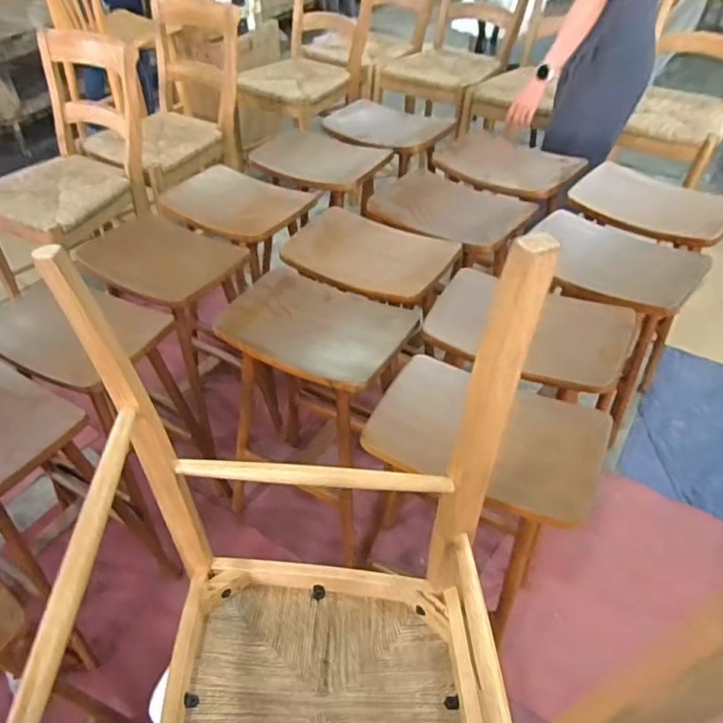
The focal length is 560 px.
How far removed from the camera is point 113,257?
1.635 meters

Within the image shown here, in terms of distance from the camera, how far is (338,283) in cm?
135.6

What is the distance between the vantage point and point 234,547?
1.544 metres

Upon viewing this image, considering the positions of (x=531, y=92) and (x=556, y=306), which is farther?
(x=531, y=92)

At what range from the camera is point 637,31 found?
6.601ft

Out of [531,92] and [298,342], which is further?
[531,92]

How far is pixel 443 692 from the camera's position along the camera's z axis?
2.373ft

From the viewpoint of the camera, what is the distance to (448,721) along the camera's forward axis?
691 mm

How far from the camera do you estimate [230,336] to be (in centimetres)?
120.9

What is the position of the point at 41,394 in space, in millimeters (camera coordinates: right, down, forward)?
(-684, 72, 1134)

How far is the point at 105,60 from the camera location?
1.918 metres

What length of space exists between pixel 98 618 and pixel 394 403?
1.044 meters

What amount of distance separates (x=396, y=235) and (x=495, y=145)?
64.3 centimetres

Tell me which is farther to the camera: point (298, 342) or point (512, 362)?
point (298, 342)

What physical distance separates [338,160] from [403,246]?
0.558 meters

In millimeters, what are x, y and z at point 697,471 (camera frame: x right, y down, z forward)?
(1049, 372, 1870)

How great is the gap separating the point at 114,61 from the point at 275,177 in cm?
61.5

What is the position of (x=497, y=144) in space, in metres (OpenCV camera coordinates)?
(0.395, -0.631, 1.955)

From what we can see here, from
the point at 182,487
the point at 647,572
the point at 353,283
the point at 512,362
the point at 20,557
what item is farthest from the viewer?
the point at 647,572

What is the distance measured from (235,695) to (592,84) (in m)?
2.072

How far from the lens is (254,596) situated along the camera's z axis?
2.767 ft

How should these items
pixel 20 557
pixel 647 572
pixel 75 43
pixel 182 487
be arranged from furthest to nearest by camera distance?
pixel 75 43, pixel 647 572, pixel 20 557, pixel 182 487

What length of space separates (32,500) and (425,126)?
175.0 cm
